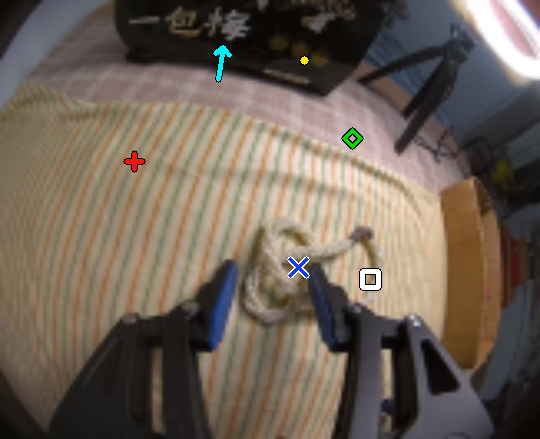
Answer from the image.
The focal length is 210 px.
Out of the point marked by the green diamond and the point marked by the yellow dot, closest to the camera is the point marked by the yellow dot.
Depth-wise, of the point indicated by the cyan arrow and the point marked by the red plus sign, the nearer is the point marked by the red plus sign.
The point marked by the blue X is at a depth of 0.129 m.
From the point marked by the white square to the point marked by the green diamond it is 0.133 m.
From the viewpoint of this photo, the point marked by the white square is 0.147 m away.
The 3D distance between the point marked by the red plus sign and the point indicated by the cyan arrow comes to 0.127 m.
